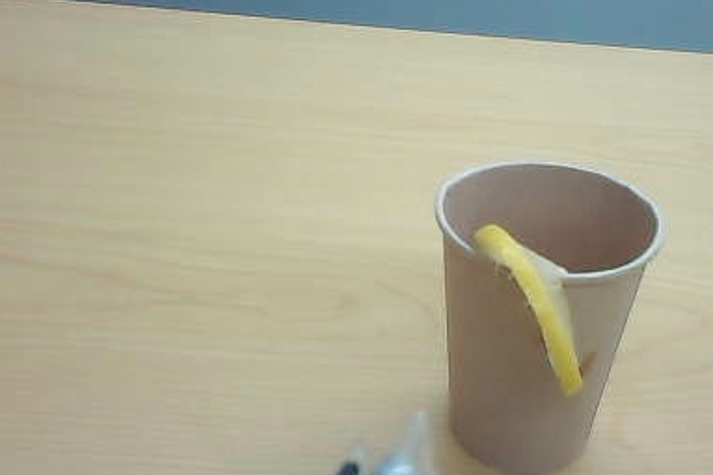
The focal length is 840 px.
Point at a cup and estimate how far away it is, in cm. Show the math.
Location: (576, 215)
Edge pixels: (545, 162), (567, 464)
Span in the image = √((567 − 545)² + (464 − 162)²) = 303 px
Physical span ≈ 10.9 cm
Depth = focal length × physical span ÷ span in the image = 840 × 10.9 ÷ 303 = 30.2 cm
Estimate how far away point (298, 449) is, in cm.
30.4
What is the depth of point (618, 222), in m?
0.30
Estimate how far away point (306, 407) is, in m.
0.32
